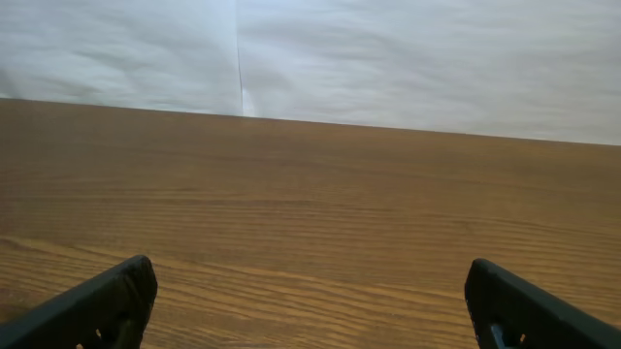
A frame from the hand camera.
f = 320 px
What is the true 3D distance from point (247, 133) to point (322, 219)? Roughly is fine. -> about 277 mm
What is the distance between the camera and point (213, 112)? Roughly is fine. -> about 669 mm
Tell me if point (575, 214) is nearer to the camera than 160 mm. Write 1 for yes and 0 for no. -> 0
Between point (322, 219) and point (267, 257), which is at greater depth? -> point (322, 219)
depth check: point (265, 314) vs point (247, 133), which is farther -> point (247, 133)
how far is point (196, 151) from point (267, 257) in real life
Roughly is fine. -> about 274 mm
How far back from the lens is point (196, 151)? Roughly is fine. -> about 530 mm
